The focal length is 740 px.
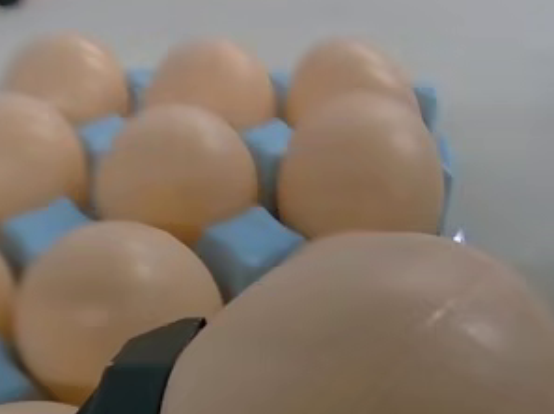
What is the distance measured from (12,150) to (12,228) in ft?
0.084

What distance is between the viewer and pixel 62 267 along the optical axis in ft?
0.506

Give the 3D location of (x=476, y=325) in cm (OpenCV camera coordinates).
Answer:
(1.8, 1.1, 6.5)

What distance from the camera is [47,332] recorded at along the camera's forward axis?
5.92 inches

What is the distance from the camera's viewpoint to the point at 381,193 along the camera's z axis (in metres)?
0.190

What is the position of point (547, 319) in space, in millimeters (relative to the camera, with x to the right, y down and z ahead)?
(27, 11, 71)

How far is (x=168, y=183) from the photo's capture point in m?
0.193

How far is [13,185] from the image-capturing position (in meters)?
0.203

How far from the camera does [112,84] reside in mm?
245

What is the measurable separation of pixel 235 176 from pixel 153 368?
12.6 centimetres

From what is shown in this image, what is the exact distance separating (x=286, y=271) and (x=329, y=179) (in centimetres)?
12.0

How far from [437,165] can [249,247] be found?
0.059 metres

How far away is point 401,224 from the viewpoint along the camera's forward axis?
0.617ft

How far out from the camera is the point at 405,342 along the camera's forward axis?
0.205 feet

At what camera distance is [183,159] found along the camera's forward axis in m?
0.197

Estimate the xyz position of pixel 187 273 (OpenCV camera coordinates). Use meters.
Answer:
(-0.019, 0.014, 0.159)
